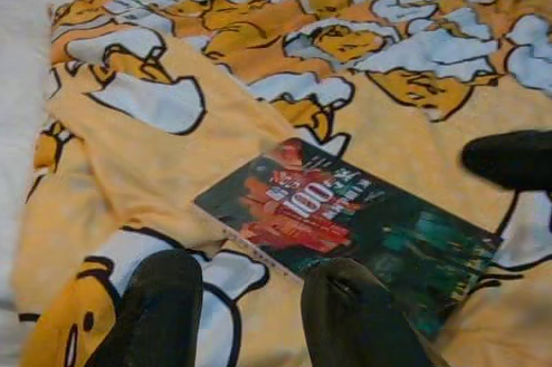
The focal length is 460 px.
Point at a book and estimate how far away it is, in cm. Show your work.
Pixel: (297, 205)
Edges: (229, 175), (467, 291)
Apparent size = √((467 - 229)² + (291 - 175)²) = 265 px
Real size ≈ 19.9 cm
Depth = focal length · real size / apparent size = 460 · 19.9 / 265 = 34.5 cm
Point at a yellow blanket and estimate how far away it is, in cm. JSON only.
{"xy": [183, 71], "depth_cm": 50.2}
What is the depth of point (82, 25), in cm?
61.5
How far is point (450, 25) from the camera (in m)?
0.67
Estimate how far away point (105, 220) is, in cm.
35.8
